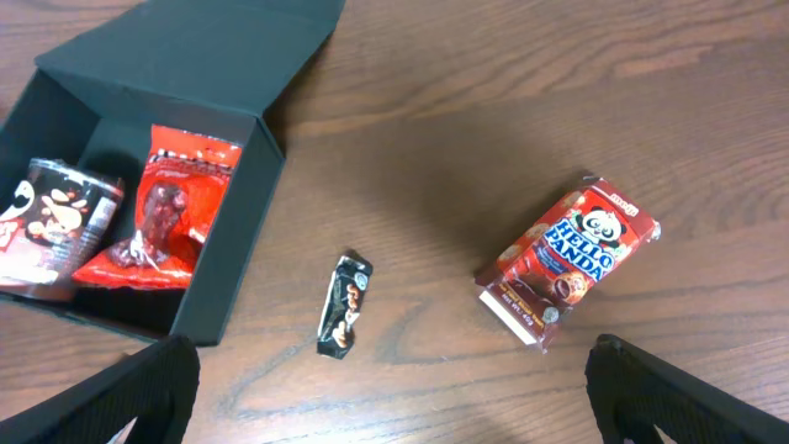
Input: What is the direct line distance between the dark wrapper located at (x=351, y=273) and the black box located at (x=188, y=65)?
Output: I get 8.8 in.
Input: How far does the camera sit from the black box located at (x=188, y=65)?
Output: Its depth is about 13.2 in.
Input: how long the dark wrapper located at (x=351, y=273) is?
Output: My estimate is 3.3 in.
